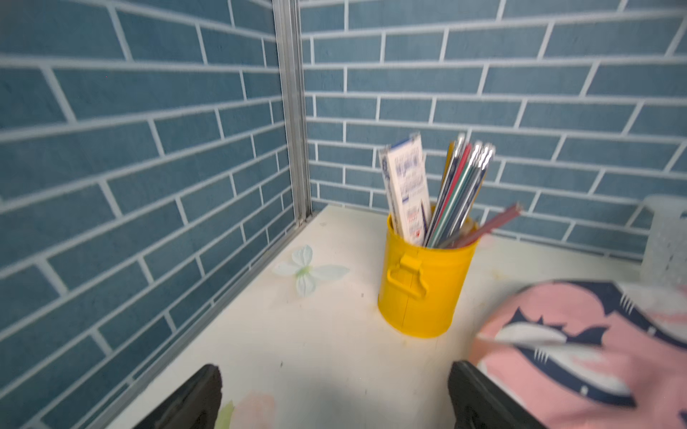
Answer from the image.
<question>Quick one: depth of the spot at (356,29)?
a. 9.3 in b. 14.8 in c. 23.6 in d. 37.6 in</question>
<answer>b. 14.8 in</answer>
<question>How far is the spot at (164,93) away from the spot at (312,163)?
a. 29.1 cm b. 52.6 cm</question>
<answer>a. 29.1 cm</answer>
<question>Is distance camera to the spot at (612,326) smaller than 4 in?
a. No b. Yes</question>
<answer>a. No</answer>
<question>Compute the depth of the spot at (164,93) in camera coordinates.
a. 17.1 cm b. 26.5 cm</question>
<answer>b. 26.5 cm</answer>
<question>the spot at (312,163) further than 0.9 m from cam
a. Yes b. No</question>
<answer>b. No</answer>
